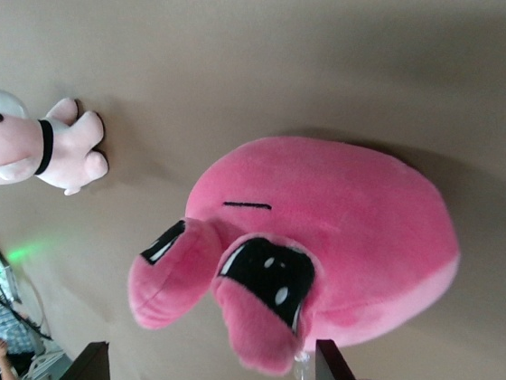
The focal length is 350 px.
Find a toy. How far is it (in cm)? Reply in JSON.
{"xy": [305, 244], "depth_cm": 18.6}
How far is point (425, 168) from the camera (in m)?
0.252
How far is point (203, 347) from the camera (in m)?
0.540
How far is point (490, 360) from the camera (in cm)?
27.7
